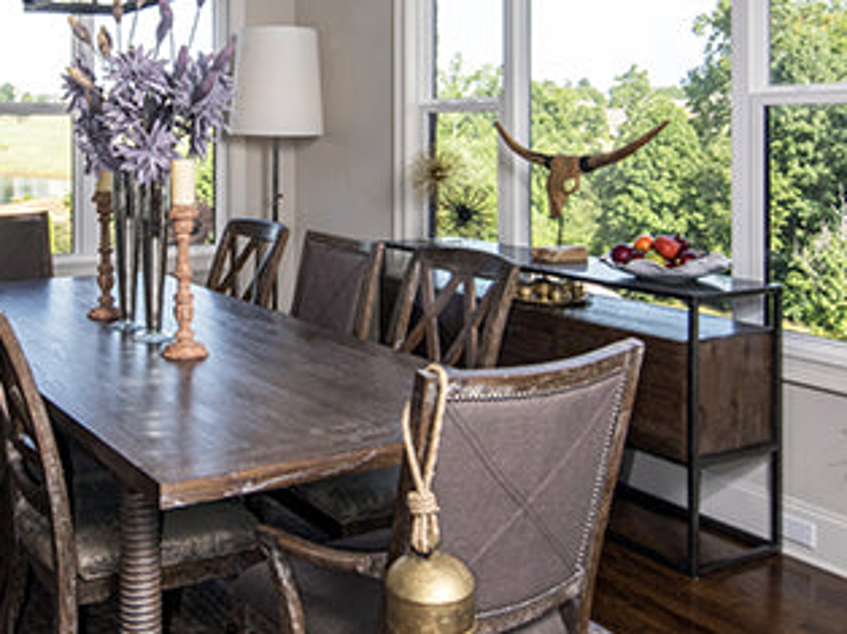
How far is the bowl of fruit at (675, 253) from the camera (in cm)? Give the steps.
Endpoints: (605, 259), (730, 261)
True size ≈ 39.8 cm
Size in pixels = √((730 − 605)² + (261 − 259)²) = 125 px
Focal length ≈ 1070 px
Distance from the camera = focal length × true size ÷ size in pixels = 1070 × 39.8 ÷ 125 = 340.7 cm
